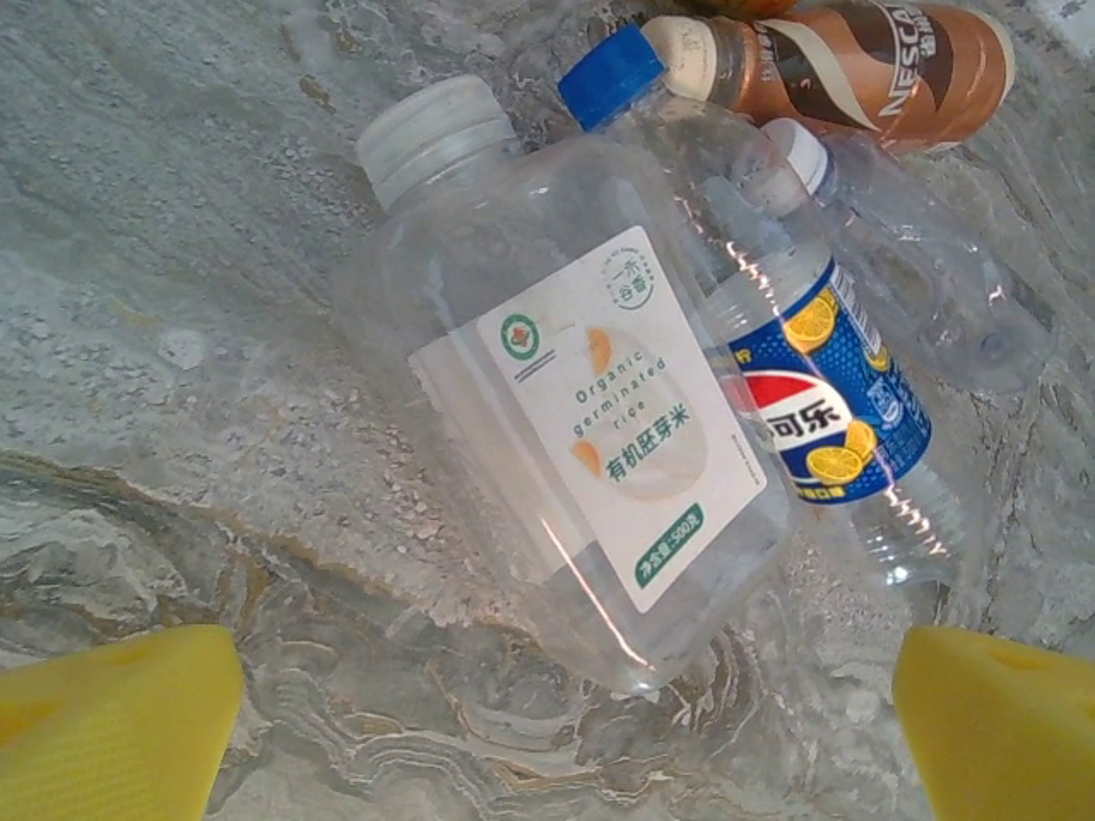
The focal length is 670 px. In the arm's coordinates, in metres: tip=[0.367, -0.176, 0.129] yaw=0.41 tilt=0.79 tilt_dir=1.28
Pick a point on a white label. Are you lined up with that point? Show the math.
White label: at (594, 349)
Where the gripper would land, going straight down: (347, 578)
Offset right in the image ≈ 0.047 m
Offset up in the image ≈ 0.061 m
Image right, in the arm's axes = (cos(yaw), sin(yaw)) = (cos(0.41), sin(0.41)) = (0.917, 0.399)
Image up, in the arm's axes = (-sin(yaw), cos(yaw)) = (-0.399, 0.917)
Move = offset right × image right + offset up × image up = 0.047 × (0.917, 0.399) + 0.061 × (-0.399, 0.917) = (0.019, 0.075) m
Goal = tip + move = (0.367, -0.176) + (0.019, 0.075) = (0.386, -0.101) m
Length of the move = √(0.019² + 0.075²) = 0.077 m
Lined up (within 0.02 m)? 0.077 ≥ 0.02, so no
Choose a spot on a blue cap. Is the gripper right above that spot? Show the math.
Blue cap: at (618, 72)
Where the gripper would land, going straight down: (347, 578)
Offset right in the image ≈ 0.060 m
Offset up in the image ≈ 0.146 m
Image right, in the arm's axes = (cos(yaw), sin(yaw)) = (cos(0.41), sin(0.41)) = (0.917, 0.399)
Image up, in the arm's axes = (-sin(yaw), cos(yaw)) = (-0.399, 0.917)
Move = offset right × image right + offset up × image up = 0.060 × (0.917, 0.399) + 0.146 × (-0.399, 0.917) = (-0.003, 0.158) m
Goal = tip + move = (0.367, -0.176) + (-0.003, 0.158) = (0.364, -0.018) m
Length of the move = √((-0.003)² + 0.158²) = 0.158 m
Lined up (within 0.02 m)? 0.158 ≥ 0.02, so no
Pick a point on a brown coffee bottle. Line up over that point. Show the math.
Brown coffee bottle: at (917, 76)
Where the gripper would land, going straight down: (347, 578)
Offset right in the image ≈ 0.191 m
Offset up in the image ≈ 0.183 m
Image right, in the arm's axes = (cos(yaw), sin(yaw)) = (cos(0.41), sin(0.41)) = (0.917, 0.399)
Image up, in the arm's axes = (-sin(yaw), cos(yaw)) = (-0.399, 0.917)
Move = offset right × image right + offset up × image up = 0.191 × (0.917, 0.399) + 0.183 × (-0.399, 0.917) = (0.102, 0.244) m
Goal = tip + move = (0.367, -0.176) + (0.102, 0.244) = (0.469, 0.068) m
Length of the move = √(0.102² + 0.244²) = 0.264 m
Lined up before moving (within 0.02 m)? 0.264 ≥ 0.02, so no
